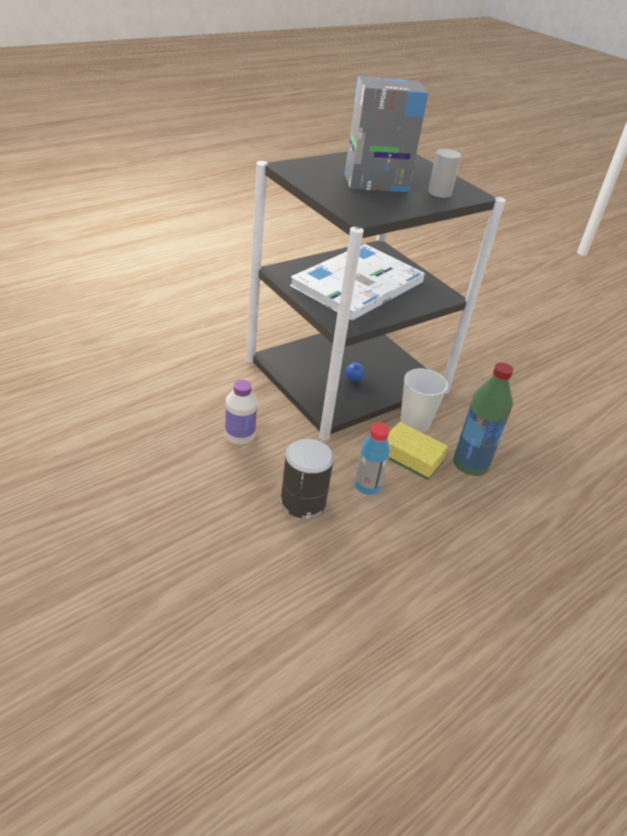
direct distance the surface at x=491, y=602–the bottle @ x=485, y=423 (cm): 29.0
sensor-to-bottle @ x=485, y=423 distance (cm): 115.0
distance camera to the sponge @ x=415, y=451 (cm): 120.3
depth offset the surface at x=235, y=147 relative to the cup @ x=420, y=403 (cm): 106.5
